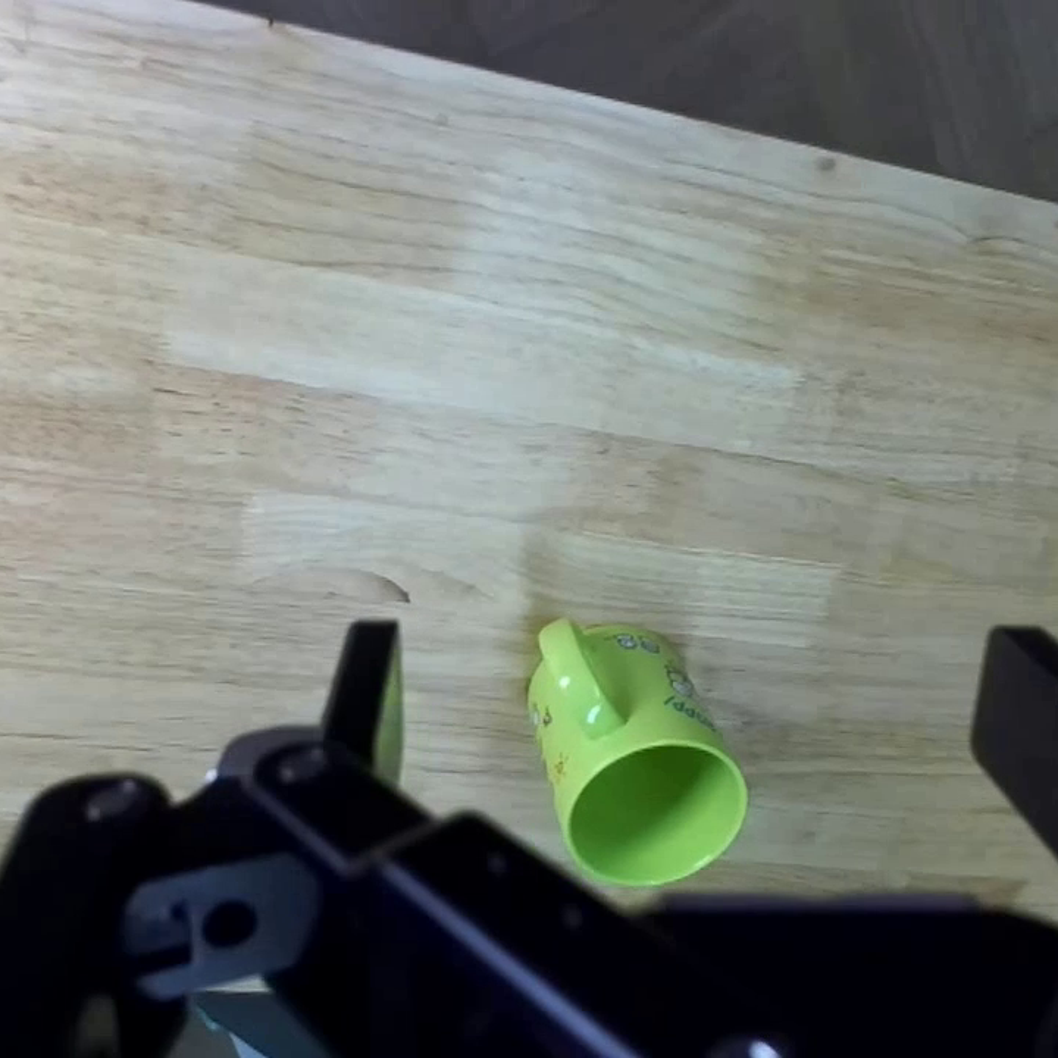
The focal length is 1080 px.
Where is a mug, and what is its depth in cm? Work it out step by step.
Pixel: (629, 704)
Endpoints: (545, 771), (715, 724)
Span in pixels = sqrt((715 - 545)^2 + (771 - 724)^2) = 176 px
True span ≈ 8.0 cm
Distance from the camera = focal length * true span / span in pixels = 1080 * 8.0 / 176 = 49.1 cm
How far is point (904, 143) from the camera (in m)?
1.149
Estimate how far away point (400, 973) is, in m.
0.095
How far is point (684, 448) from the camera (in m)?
0.506
